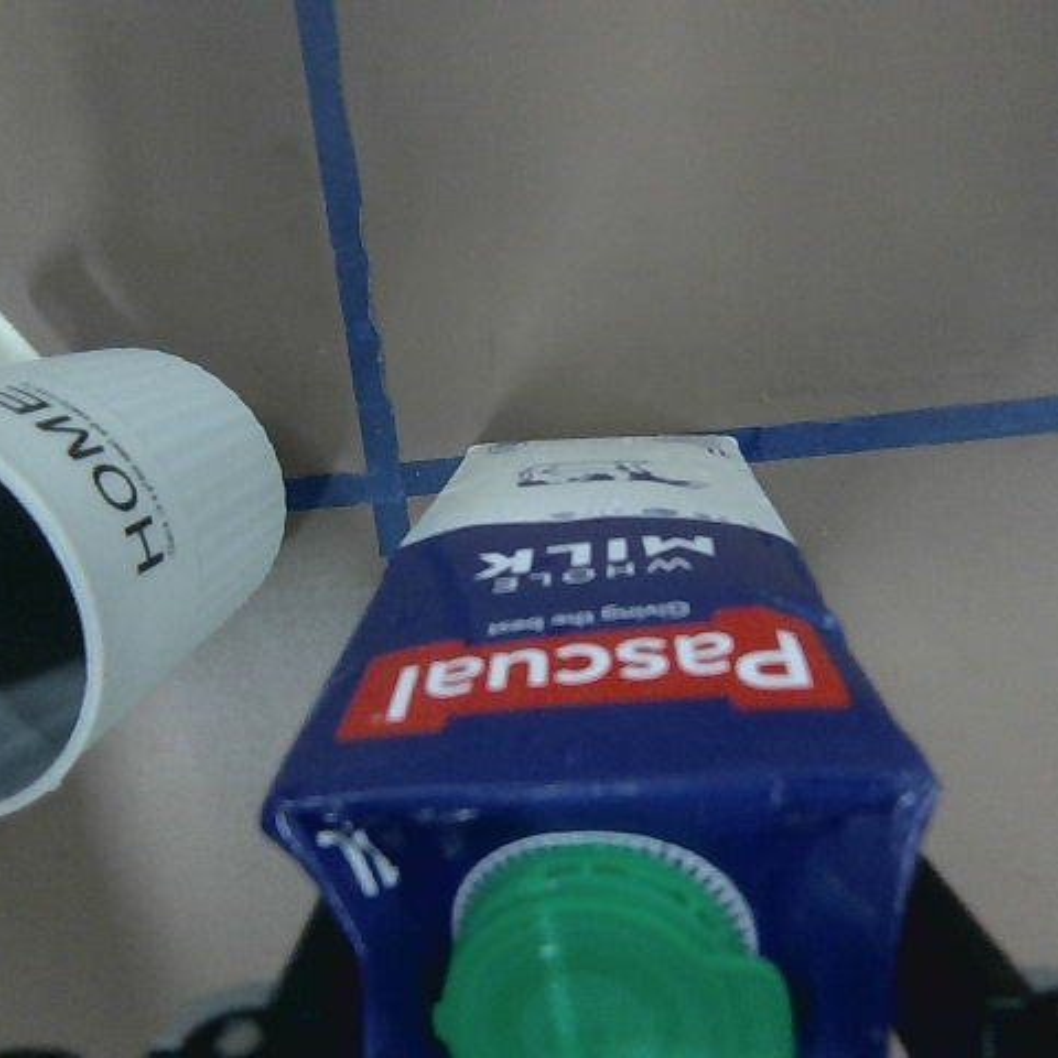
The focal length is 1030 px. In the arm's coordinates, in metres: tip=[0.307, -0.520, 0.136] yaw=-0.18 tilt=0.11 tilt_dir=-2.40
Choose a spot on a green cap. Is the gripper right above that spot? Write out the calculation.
Green cap: at (596, 953)
Where the gripper would land: (622, 630)
Error right in the image ≈ -0.003 m
Error up in the image ≈ 0.029 m (measured in the arm's xy plane; from this camera angle, the point appears below the landing spot)
Image right, in the arm's axes = (cos(yaw), sin(yaw)) = (cos(-0.18), sin(-0.18)) = (0.984, -0.179)
Image up, in the arm's axes = (-sin(yaw), cos(yaw)) = (0.179, 0.984)
Move = error right · image right + error up · image up = -0.003 · (0.984, -0.179) + 0.029 · (0.179, 0.984) = (0.002, 0.029) m
Goal = tip + move = (0.307, -0.520) + (0.002, 0.029) = (0.309, -0.491) m
Distance to move = √(0.002² + 0.029²) = 0.029 m
Lined up (within 0.02 m)? 0.029 ≥ 0.02, so no
